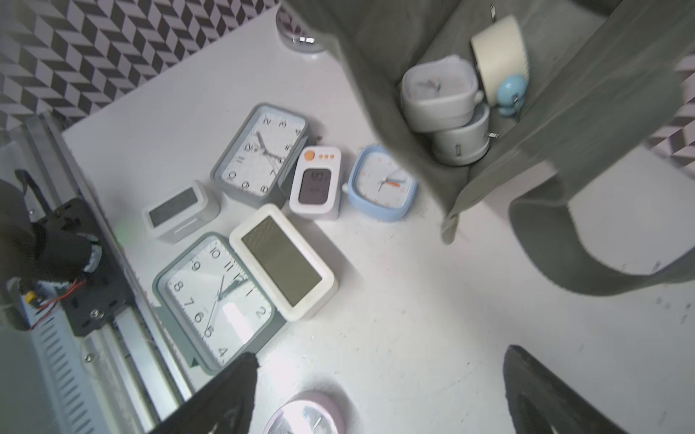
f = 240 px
Tell me the distance between the camera and pixel (119, 136).
a) 437 mm b) 621 mm
a) 437 mm
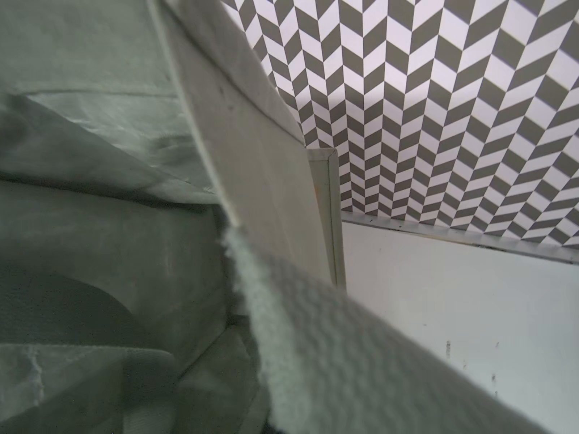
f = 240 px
Tell me the distance between the camera and pixel (524, 300).
a) 349 mm b) 732 mm c) 167 mm
a) 349 mm
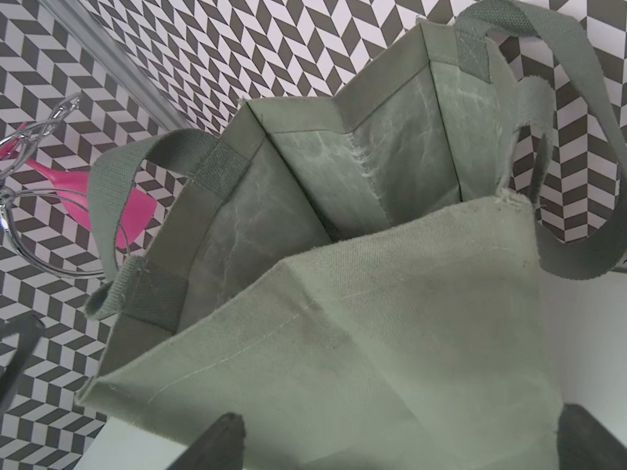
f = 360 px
Tell me the distance between the camera and pixel (332, 262).
a) 293 mm b) 76 mm c) 149 mm d) 38 mm
c) 149 mm
